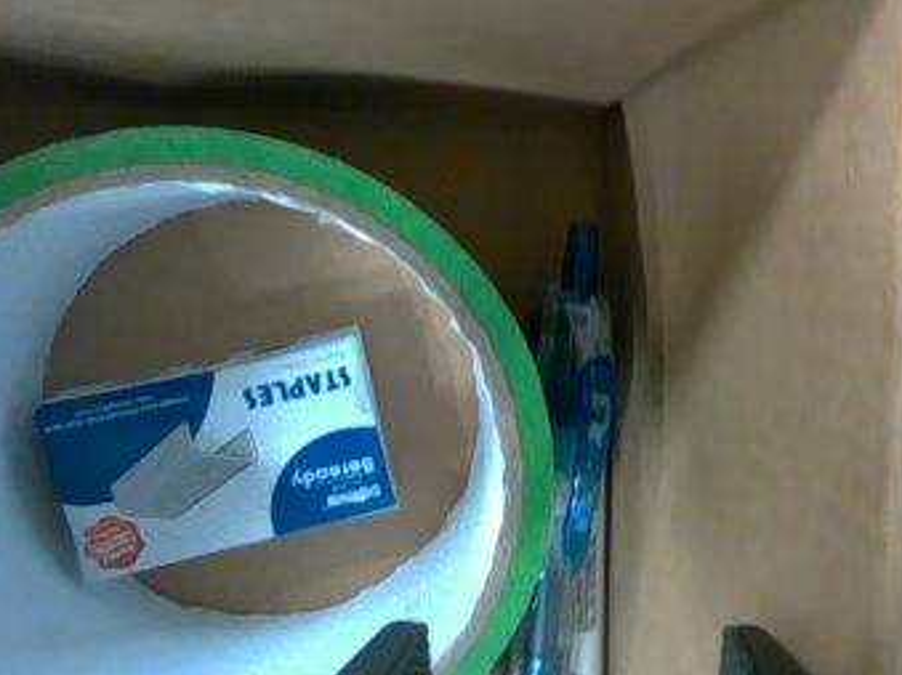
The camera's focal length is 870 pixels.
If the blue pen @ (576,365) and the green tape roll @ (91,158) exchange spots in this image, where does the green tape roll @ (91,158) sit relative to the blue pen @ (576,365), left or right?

Right

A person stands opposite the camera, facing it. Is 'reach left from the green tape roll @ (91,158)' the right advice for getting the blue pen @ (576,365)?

Yes

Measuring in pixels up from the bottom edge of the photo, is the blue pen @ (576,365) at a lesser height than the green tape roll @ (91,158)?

Yes

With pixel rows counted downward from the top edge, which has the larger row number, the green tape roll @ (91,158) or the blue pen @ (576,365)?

The blue pen

